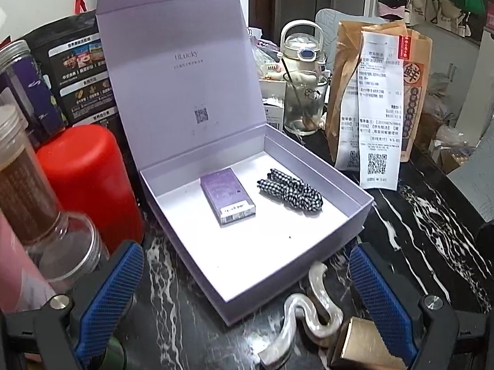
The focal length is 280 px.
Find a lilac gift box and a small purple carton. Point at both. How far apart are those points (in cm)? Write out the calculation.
Lilac gift box: at (175, 40), depth ≈ 35.4 cm
Small purple carton: at (231, 203), depth ≈ 37.2 cm
Offset in the image plane ≈ 23.7 cm
Depth offset = 37.2 - 35.4 = 1.8 cm
Distance = sqrt(offset in the image plane^2 + depth offset^2) = sqrt(23.7^2 + 1.8^2) = 23.8 cm
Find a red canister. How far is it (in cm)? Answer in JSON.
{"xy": [81, 162], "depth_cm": 23.1}
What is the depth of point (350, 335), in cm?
21.0
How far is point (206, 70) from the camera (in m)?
0.39
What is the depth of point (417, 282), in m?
0.28
